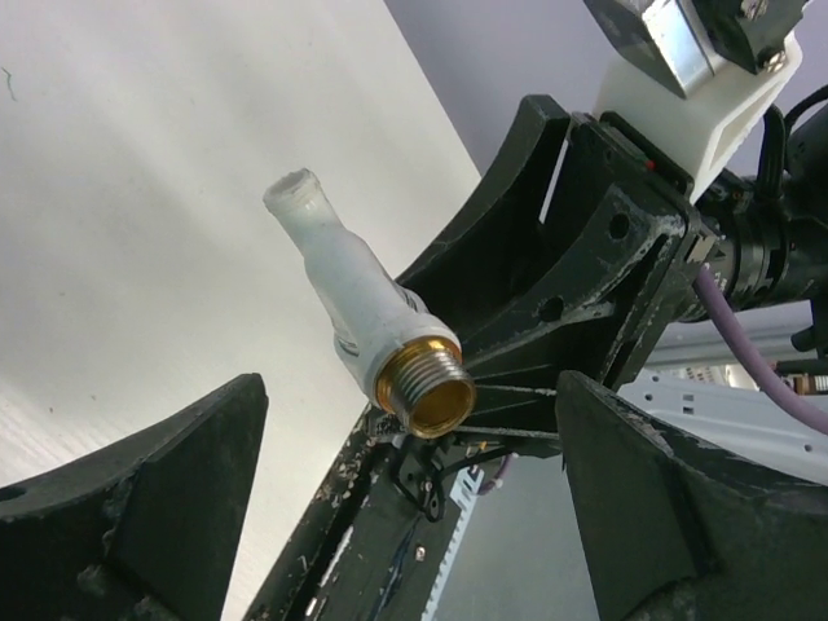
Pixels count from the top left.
Is the brass threaded stub @ column 424, row 387 positioned less than 0.8 cm from the arm's fingertips?
Answer: No.
How far left or right should I steer the arm to line up with the white plastic spout @ column 397, row 348, in centimeters?
Answer: 0.3 cm left.
Camera-to-white plastic spout @ column 397, row 348 range, in centimeters?
Answer: 13.5 cm.
